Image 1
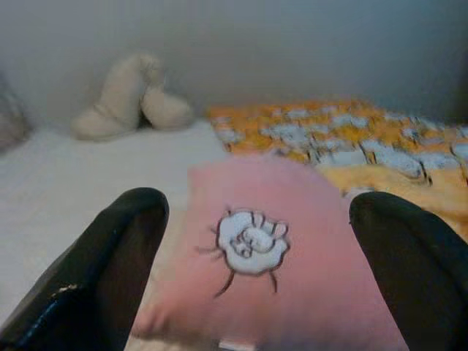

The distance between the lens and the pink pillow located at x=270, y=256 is 11 in.
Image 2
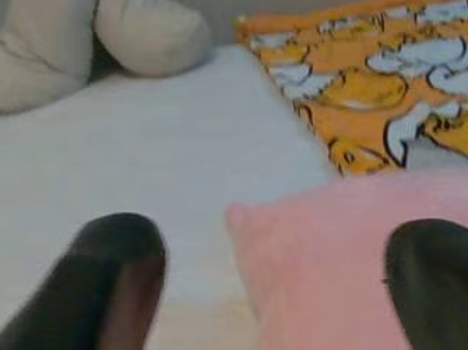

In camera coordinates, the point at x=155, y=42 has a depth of 43 in.
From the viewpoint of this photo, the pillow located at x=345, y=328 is 9 in away.
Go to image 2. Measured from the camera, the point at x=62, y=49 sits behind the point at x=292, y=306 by 32 in.
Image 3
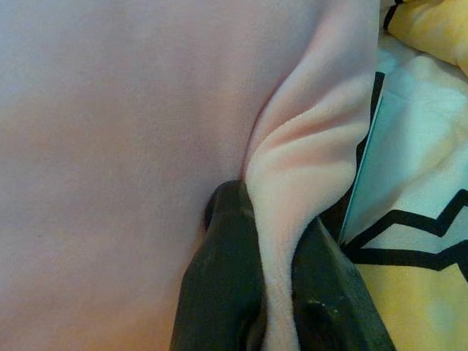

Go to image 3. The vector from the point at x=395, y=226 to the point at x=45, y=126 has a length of 5 in.
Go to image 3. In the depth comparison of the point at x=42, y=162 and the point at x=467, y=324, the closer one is the point at x=42, y=162.
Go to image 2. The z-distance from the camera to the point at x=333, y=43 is 43 in.
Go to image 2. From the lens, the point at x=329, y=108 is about 31 in away.
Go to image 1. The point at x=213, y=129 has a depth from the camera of 50 in.
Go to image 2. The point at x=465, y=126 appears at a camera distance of 26 in.
